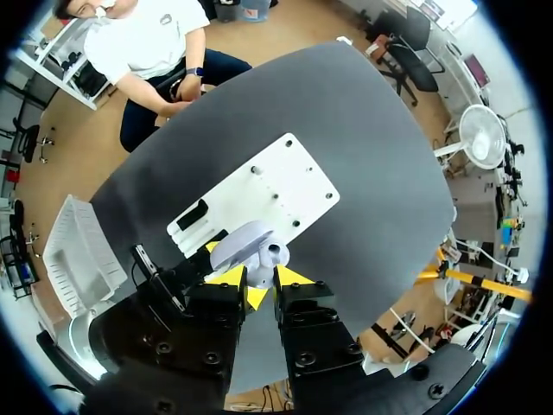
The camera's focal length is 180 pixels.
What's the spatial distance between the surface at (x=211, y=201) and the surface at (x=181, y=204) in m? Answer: 0.061 m
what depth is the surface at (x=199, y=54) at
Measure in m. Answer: 0.485 m
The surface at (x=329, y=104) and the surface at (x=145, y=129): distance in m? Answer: 0.692 m
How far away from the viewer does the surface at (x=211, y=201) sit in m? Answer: 0.314 m
